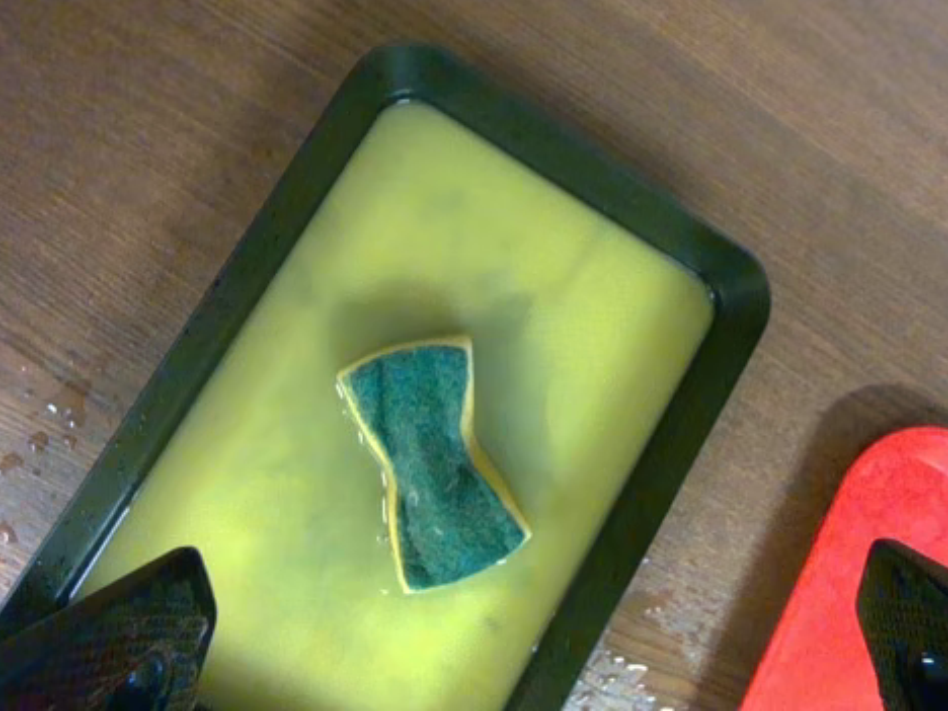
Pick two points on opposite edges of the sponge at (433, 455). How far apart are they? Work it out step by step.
True size ≈ 9.0 cm
Endpoints: (399, 347), (471, 573)
Apparent size = √((471 − 399)² + (573 − 347)²) = 237 px
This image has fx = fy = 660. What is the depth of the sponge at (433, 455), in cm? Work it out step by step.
Distance from the camera = focal length × true size / apparent size = 660 × 9.0 / 237 = 25.1 cm
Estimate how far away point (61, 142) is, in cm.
25.8
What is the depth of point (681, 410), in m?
0.28
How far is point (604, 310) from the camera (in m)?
0.29
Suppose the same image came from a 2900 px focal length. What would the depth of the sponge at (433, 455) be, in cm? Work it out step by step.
Distance from the camera = focal length × true size / apparent size = 2900 × 9.0 / 237 = 110.1 cm
